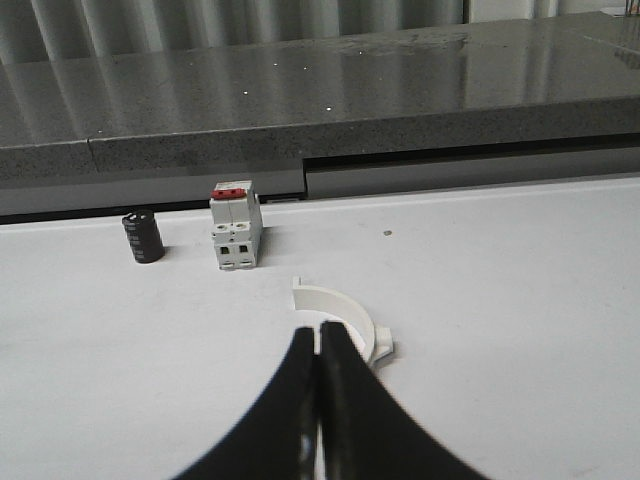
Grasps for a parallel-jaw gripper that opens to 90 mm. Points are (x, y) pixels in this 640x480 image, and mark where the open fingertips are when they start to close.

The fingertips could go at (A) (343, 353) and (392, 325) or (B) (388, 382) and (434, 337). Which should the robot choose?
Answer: A

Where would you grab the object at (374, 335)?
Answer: [[329, 335], [381, 307]]

